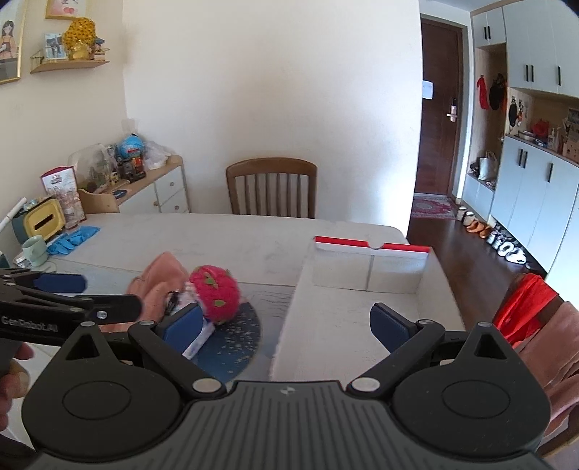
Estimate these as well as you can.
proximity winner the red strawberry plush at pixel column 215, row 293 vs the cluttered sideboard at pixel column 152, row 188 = red strawberry plush
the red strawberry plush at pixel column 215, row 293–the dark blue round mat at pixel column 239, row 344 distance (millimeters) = 87
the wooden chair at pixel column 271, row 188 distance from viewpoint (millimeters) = 1356
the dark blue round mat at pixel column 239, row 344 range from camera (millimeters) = 390
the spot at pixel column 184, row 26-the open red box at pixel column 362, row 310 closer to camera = open red box at pixel column 362, row 310
